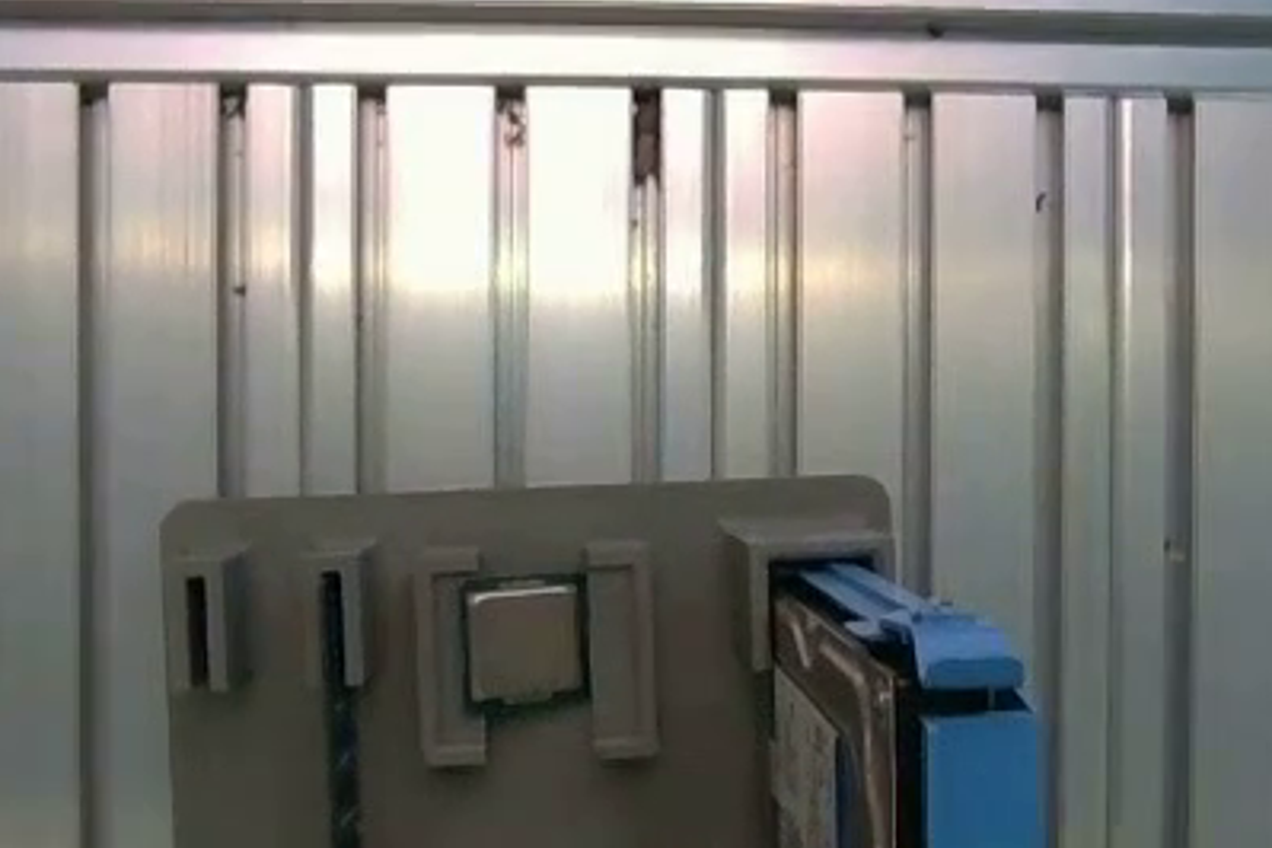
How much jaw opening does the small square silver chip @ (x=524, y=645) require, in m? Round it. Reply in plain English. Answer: To grasp the small square silver chip @ (x=524, y=645), the gripper must open about 0.03 m.
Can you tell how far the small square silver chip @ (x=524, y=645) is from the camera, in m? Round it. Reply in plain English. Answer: The small square silver chip @ (x=524, y=645) lies at roughly 0.35 m from the camera.
